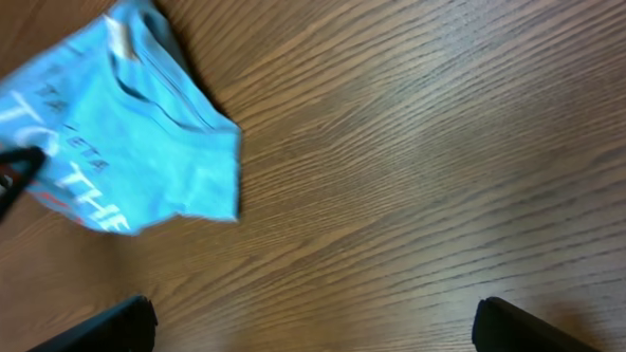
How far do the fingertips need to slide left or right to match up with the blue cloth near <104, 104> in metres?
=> My estimate is 0.200 meters to the left.
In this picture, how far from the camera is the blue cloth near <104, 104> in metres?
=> Roughly 0.321 meters from the viewpoint.
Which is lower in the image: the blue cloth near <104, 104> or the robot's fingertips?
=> The robot's fingertips are lower in the image.
